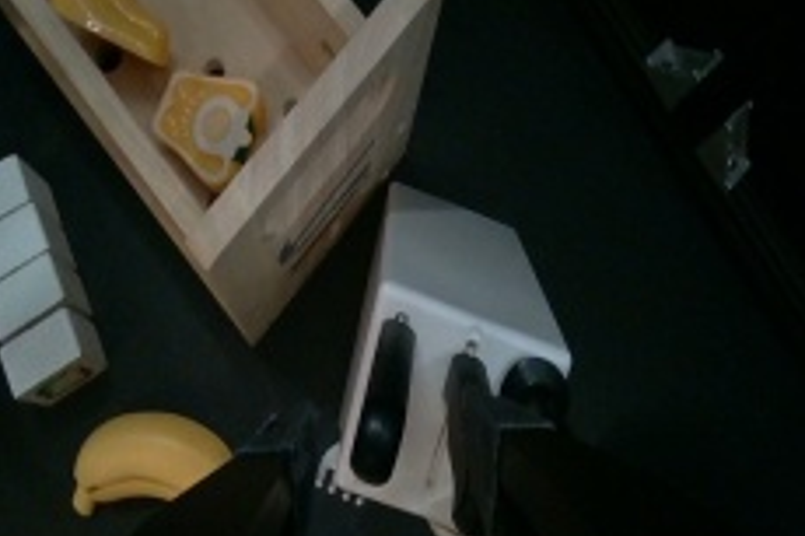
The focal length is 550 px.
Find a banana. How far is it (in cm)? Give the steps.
Position in the image: (159, 457)
Opposite edges: (75, 469), (220, 444)
Apparent size = √((220 − 75)² + (469 − 444)²) = 147 px
Physical size ≈ 7.3 cm
Distance from the camera = focal length × physical size ÷ apparent size = 550 × 7.3 ÷ 147 = 27.3 cm
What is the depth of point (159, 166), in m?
0.24
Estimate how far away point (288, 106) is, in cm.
30.8
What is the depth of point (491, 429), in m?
0.12
